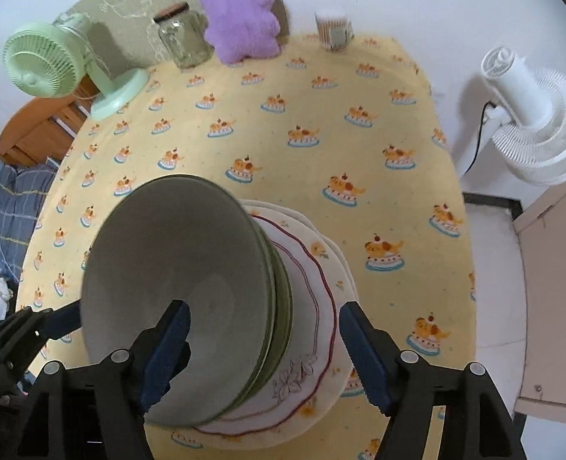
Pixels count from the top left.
Which is closer to the camera if you compare pixel <345, 99> and pixel <414, 386>?

The closer one is pixel <414, 386>.

What's the distance from my viewpoint to pixel <391, 144> (inches)?

I'd estimate 10.7 in.

Pixel <231, 431> — depth (inches)?

Roughly 5.4 in from the viewpoint.

